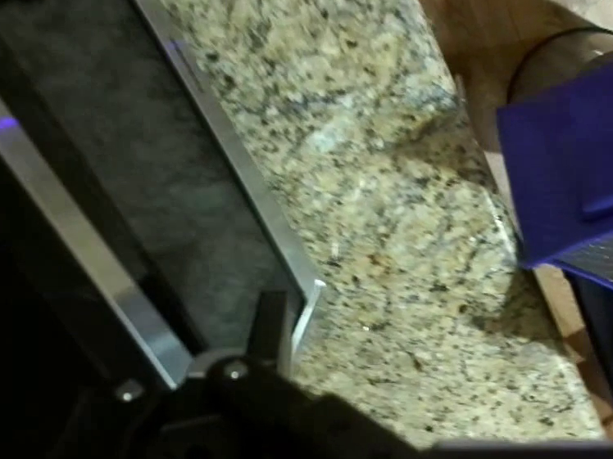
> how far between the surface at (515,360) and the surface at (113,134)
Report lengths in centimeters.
43.6 centimetres
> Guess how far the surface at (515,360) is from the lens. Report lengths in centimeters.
59.8 centimetres
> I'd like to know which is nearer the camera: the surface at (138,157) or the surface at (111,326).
the surface at (111,326)
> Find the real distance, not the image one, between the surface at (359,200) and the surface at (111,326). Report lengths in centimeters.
30.6 centimetres
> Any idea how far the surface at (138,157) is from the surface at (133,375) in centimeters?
23.4 centimetres
